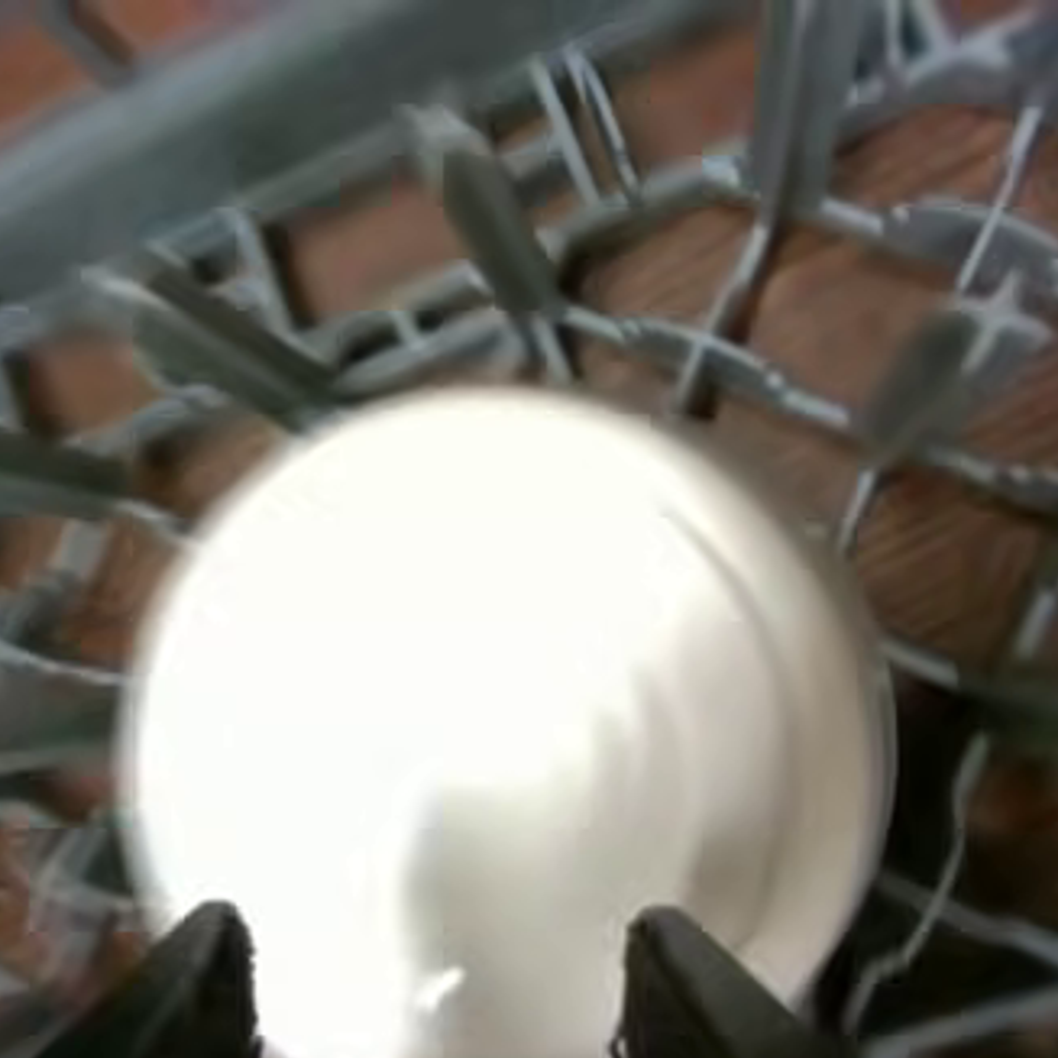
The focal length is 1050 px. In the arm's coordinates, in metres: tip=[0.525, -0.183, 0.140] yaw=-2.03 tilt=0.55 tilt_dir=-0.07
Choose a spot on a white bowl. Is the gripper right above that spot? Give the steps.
White bowl: at (512, 710)
Going straight down, the gripper lands at: (500, 884)
Error right in the image ≈ 0.002 m
Error up in the image ≈ 0.021 m
Image right, in the arm's axes = (cos(yaw), sin(yaw)) = (cos(-2.03), sin(-2.03)) = (-0.443, -0.896)
Image up, in the arm's axes = (-sin(yaw), cos(yaw)) = (0.896, -0.443)
Move = error right × image right + error up × image up = 0.002 × (-0.443, -0.896) + 0.021 × (0.896, -0.443) = (0.018, -0.011) m
New position = tip + move = (0.525, -0.183) + (0.018, -0.011) = (0.543, -0.194) m
Distance to move = √(0.018² + (-0.011)²) = 0.021 m
Lined up (within 0.02 m)? 0.021 ≥ 0.02, so no
